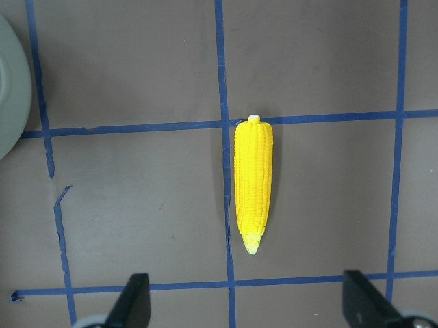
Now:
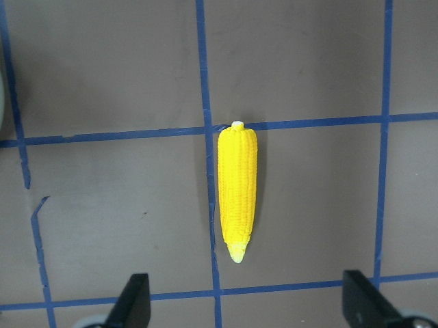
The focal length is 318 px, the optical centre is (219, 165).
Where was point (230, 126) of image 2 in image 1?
[246, 119]
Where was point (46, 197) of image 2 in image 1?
[69, 187]
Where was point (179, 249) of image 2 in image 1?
[195, 240]
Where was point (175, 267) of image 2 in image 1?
[190, 257]
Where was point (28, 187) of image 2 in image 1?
[52, 176]
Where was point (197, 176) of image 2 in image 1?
[213, 169]
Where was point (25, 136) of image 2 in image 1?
[50, 127]
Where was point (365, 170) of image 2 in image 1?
[380, 165]
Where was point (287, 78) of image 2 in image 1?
[302, 74]
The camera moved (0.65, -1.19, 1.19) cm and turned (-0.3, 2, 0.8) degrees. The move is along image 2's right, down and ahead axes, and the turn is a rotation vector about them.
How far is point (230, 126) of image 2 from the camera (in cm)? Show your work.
In image 1: (246, 119)
Lens distortion: small
With the camera's turn undone = (246, 119) rotated by (0.3, -2, -0.8) degrees = (234, 117)
Disparity in y = 117 - 126 = -9 px, too small to triangulate
Depth by eye: about 41.4 cm
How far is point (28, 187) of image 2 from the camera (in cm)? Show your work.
In image 1: (52, 176)
Lens distortion: small
With the camera's turn undone = (52, 176) rotated by (0.3, -2, -0.8) degrees = (38, 177)
Disparity in x = 38 - 28 = 10 px
Pixels from centre = 38 - 219 = -181 px
Depth = (focal length * move right - pixels from centre * move ahead) / disparity = (318 * 0.65 - (-181) * 1.19) / 10 = (206.7 - (-215.39)) / 10 = 422.09 / 10 = 42.2 cm
